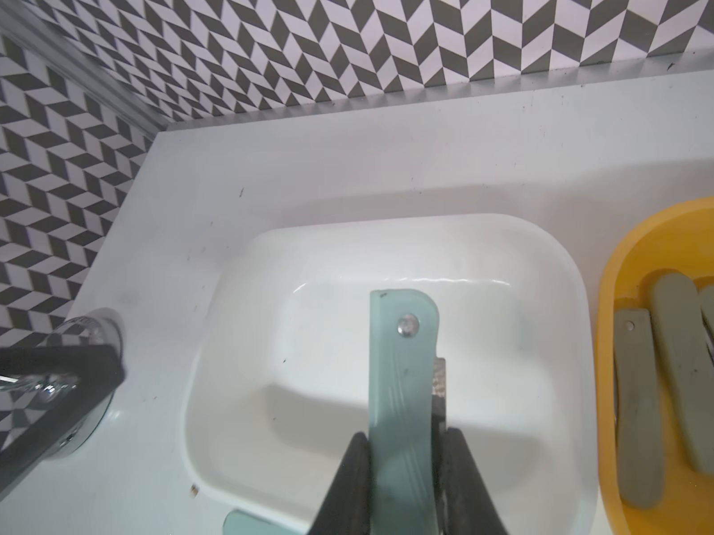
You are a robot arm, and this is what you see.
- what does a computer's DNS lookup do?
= It turns a domain name into an IP address.
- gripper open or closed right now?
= Closed on an object
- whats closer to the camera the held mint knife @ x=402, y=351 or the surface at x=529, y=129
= held mint knife @ x=402, y=351
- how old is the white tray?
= Can't tell the tray's age from a photo.
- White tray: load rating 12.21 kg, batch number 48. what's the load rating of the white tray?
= The white tray's load rating is 12.21 kg.
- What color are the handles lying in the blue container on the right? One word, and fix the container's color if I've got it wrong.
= Yellow.
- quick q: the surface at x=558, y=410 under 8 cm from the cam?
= no
